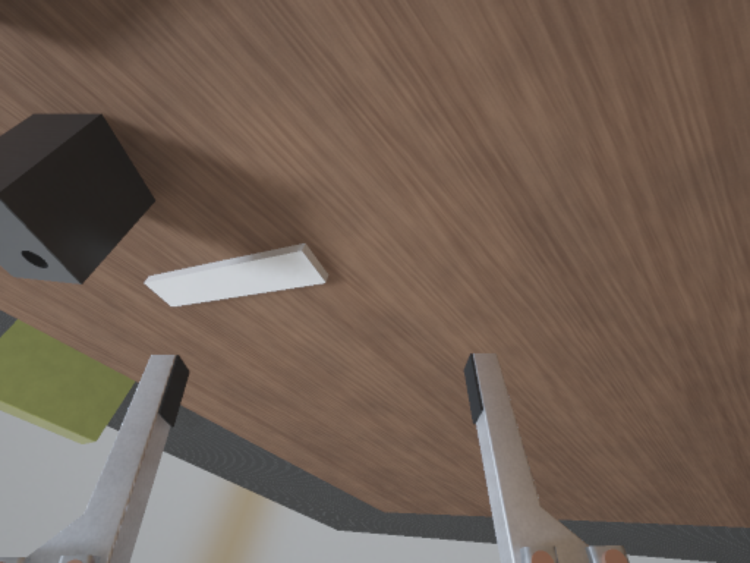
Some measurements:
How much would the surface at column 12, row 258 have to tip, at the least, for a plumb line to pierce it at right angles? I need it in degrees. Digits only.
0
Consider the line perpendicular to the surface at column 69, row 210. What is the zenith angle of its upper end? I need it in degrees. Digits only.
90
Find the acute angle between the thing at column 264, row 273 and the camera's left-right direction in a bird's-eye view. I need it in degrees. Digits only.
25
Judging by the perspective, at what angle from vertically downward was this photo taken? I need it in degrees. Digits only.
51
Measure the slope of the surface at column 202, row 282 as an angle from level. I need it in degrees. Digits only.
0
